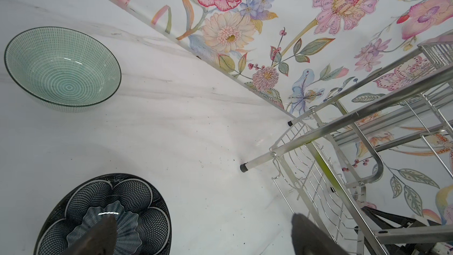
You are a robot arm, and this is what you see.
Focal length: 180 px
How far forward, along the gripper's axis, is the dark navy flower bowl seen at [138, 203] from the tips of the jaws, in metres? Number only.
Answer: 0.095
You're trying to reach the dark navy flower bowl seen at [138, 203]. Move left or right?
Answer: left
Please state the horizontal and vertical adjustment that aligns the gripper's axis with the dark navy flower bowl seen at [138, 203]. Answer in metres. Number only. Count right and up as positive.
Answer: -0.077, -0.091
